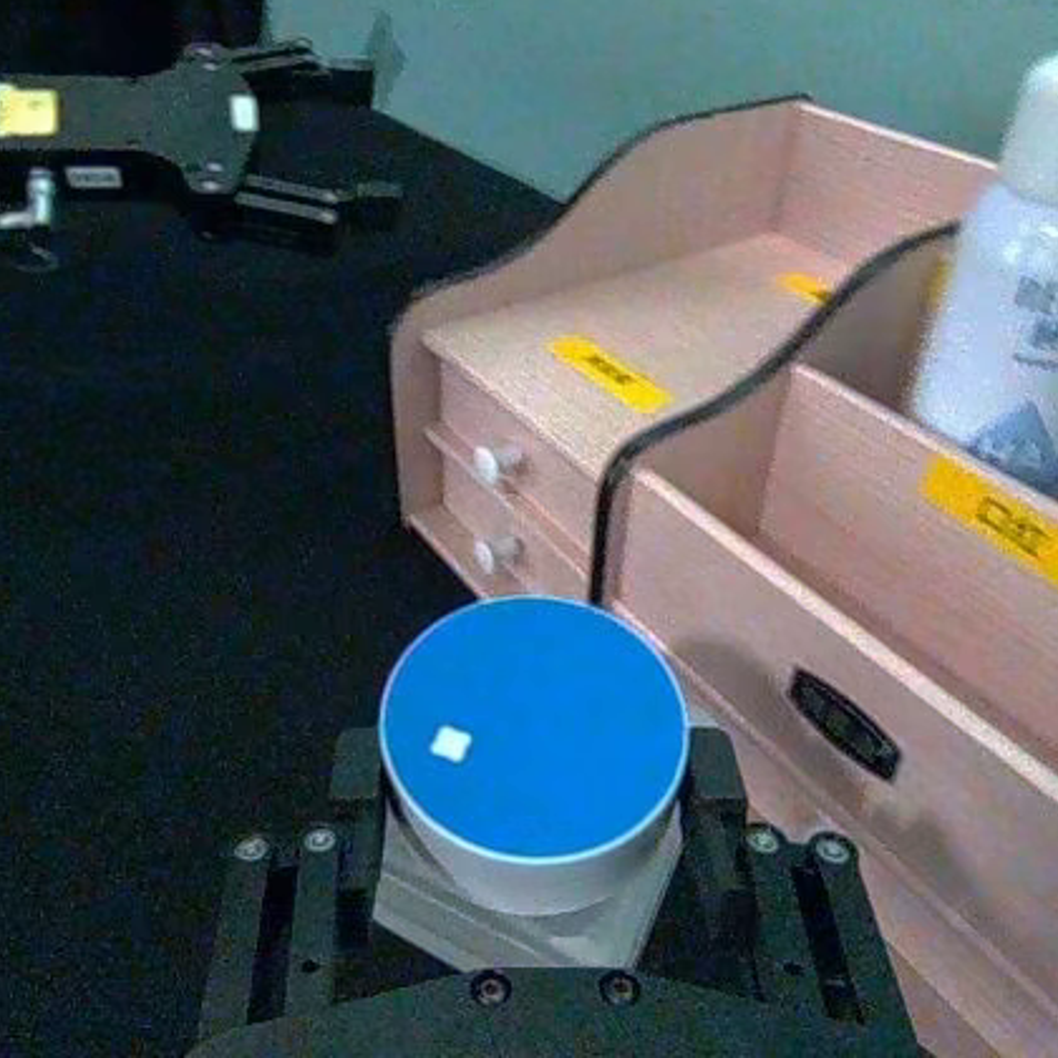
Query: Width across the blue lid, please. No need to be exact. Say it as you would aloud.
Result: two inches
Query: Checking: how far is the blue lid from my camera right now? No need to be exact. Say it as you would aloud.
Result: six inches
